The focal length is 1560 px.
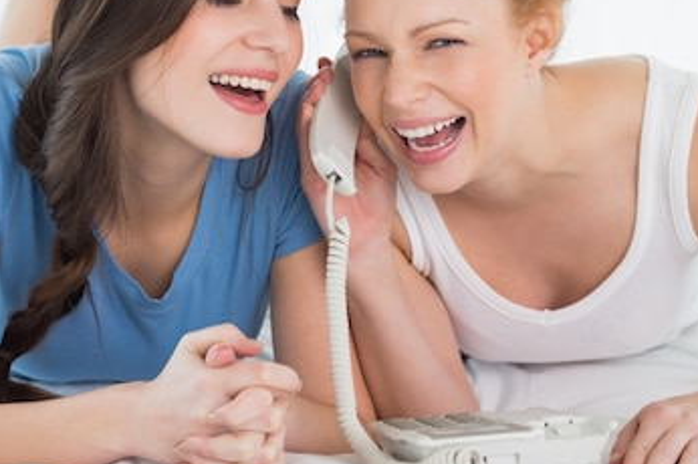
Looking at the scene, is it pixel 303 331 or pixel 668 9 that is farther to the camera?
pixel 668 9

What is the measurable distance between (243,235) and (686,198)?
0.50 m

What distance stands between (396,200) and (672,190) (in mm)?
314

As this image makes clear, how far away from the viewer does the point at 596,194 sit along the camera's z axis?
5.93ft

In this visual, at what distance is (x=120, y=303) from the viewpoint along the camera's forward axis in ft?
5.76

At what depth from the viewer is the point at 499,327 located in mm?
1851

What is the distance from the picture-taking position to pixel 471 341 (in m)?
1.90

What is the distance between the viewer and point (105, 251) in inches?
67.2

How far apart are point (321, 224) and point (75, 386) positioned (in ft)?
1.32

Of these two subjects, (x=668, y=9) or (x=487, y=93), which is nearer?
(x=487, y=93)

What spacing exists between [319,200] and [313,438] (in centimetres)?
26

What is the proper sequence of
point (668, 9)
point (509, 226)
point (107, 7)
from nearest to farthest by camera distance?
point (107, 7) → point (509, 226) → point (668, 9)

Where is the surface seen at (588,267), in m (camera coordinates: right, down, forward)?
(0.28, 0.04, 1.84)

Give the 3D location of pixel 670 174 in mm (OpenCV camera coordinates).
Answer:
(359, -64, 1742)

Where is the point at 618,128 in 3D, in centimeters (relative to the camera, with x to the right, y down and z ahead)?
(31, -12, 179)

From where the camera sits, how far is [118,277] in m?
1.72

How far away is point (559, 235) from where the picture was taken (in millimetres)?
1836

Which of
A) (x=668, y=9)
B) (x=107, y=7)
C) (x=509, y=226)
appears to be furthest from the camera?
(x=668, y=9)

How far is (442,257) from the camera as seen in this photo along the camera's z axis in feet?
5.96

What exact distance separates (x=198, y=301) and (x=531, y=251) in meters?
0.40

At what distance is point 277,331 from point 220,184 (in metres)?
0.18

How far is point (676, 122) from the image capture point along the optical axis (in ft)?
5.75

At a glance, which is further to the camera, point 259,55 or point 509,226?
point 509,226
